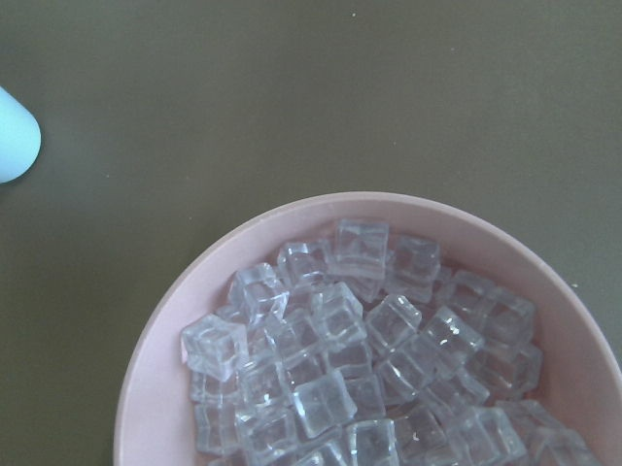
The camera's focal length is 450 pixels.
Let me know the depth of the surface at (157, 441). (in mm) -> 202 millimeters
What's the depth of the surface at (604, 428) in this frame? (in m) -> 0.176 meters
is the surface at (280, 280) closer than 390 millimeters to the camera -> Yep
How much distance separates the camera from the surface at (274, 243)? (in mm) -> 215 millimeters
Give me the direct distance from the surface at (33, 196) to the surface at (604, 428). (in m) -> 0.345 meters
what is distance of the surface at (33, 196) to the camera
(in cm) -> 30.3 centimeters
